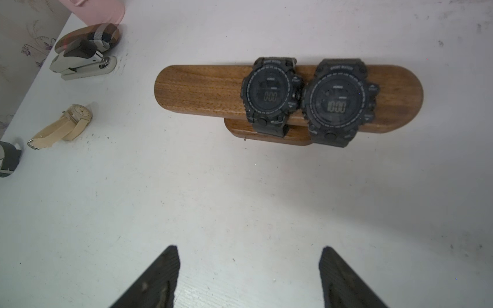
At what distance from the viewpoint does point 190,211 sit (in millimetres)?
261

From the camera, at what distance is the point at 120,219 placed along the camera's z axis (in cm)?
29.0

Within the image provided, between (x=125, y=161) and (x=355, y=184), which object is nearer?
(x=355, y=184)

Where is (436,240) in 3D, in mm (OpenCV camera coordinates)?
(176, 74, 183)

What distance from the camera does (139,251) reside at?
0.879 ft

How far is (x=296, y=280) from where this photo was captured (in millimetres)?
206

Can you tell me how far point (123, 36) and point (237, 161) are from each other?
1.296 feet

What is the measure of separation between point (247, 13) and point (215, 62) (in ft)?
0.34

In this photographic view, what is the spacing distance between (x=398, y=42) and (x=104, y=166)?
0.47 meters

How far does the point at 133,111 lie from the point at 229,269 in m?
0.29

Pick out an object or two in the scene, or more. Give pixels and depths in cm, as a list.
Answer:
- stand (207, 91): 20.0 cm

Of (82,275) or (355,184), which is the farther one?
(82,275)

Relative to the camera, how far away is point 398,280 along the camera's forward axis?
184mm

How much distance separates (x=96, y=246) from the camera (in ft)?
0.95

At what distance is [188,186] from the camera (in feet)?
0.90

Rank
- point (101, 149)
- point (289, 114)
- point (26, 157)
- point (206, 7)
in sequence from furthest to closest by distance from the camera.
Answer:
point (26, 157)
point (206, 7)
point (101, 149)
point (289, 114)

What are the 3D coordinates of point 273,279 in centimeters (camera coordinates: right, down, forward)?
(2.9, 12.4, 21.3)

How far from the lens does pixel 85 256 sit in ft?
0.95
